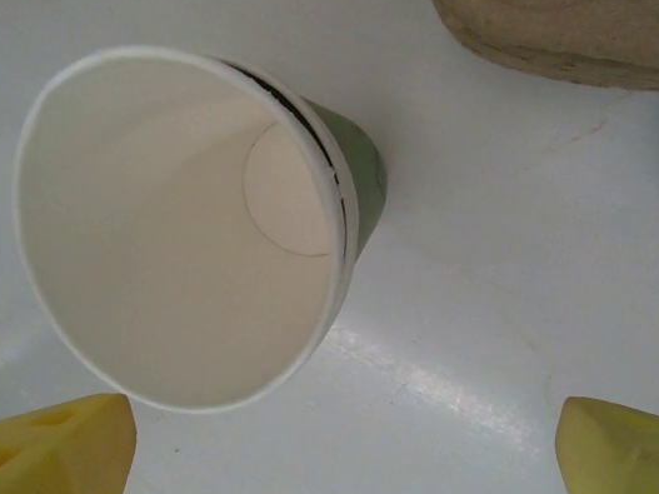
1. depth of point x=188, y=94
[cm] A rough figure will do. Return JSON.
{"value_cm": 14}
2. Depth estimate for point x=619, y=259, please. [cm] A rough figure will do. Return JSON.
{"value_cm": 20}
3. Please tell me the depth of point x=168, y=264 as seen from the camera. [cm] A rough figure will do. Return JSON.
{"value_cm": 17}
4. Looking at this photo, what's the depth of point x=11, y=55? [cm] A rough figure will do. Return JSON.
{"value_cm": 27}
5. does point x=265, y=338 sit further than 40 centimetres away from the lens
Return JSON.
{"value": false}
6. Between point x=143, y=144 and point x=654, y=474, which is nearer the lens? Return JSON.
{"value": "point x=654, y=474"}
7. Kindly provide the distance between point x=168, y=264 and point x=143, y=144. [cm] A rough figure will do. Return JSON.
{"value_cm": 4}
